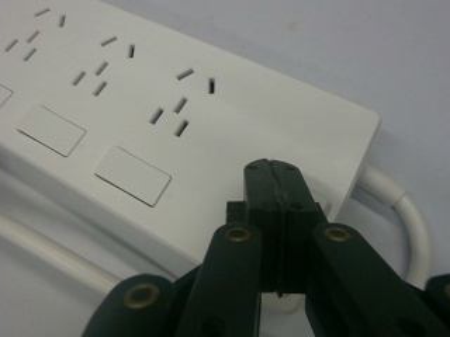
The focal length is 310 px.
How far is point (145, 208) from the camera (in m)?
0.115
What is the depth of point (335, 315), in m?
0.060
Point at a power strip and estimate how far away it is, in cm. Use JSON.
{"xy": [118, 113], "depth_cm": 13.1}
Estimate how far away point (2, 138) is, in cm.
13.0
